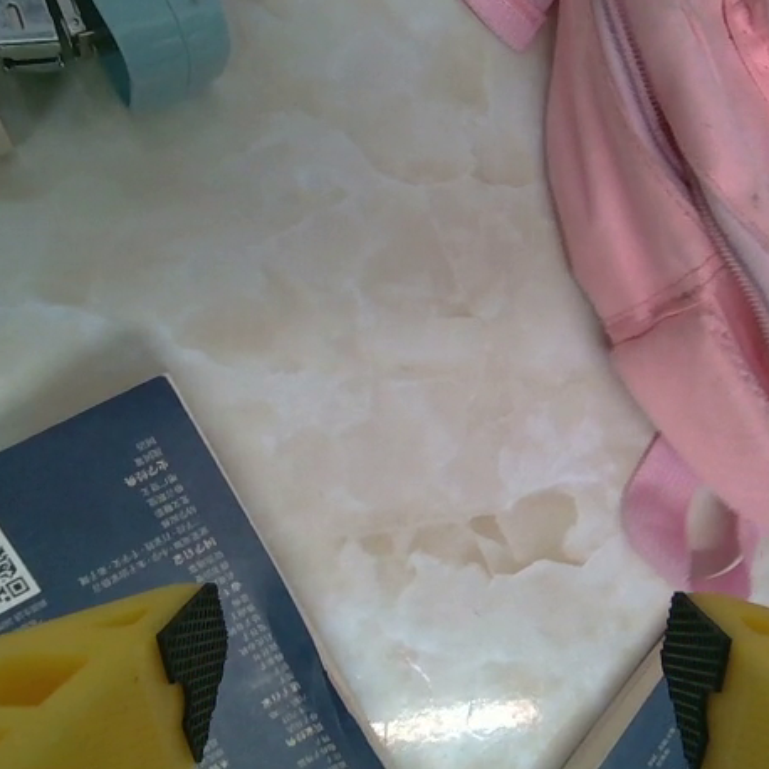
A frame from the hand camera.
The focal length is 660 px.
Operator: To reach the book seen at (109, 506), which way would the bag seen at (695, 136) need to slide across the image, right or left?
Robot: left
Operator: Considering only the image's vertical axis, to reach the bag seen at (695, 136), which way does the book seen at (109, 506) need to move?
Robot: up
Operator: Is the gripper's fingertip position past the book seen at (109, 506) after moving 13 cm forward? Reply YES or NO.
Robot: YES
